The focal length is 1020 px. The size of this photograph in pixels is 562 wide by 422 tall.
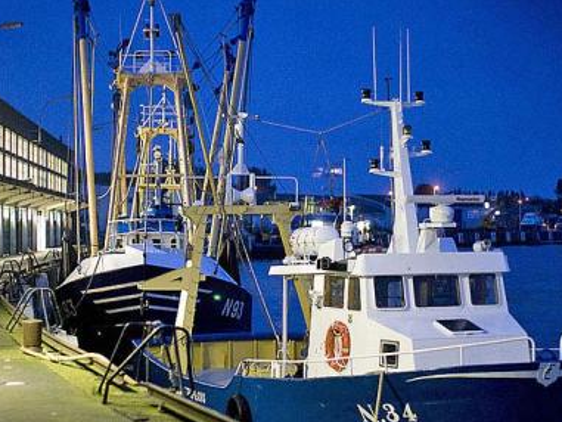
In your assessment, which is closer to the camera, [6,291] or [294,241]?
[294,241]

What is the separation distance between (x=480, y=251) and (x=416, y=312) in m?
1.41

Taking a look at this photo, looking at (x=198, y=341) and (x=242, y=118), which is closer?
(x=198, y=341)

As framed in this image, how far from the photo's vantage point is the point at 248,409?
1469cm

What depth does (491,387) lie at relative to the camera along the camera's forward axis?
482 inches

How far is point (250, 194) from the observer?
1928cm

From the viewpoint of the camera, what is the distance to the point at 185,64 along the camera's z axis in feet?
75.3

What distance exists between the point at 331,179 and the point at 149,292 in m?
8.38

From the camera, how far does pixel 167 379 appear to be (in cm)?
1720

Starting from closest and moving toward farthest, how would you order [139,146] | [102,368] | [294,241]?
[102,368], [294,241], [139,146]

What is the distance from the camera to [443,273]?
1439cm

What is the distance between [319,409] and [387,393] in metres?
1.19

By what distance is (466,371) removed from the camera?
1218cm

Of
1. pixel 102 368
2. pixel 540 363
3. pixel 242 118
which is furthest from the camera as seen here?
pixel 242 118

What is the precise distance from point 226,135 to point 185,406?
16.7 metres

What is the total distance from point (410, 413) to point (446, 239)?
151 inches

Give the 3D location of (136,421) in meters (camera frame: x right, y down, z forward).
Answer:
(-1.51, 2.20, 10.59)

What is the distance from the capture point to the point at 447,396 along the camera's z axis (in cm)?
1232

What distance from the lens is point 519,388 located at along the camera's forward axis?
1229 cm

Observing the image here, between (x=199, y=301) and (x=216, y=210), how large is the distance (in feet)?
27.9

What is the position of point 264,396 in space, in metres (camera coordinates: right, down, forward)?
(-0.23, 2.60, 14.30)
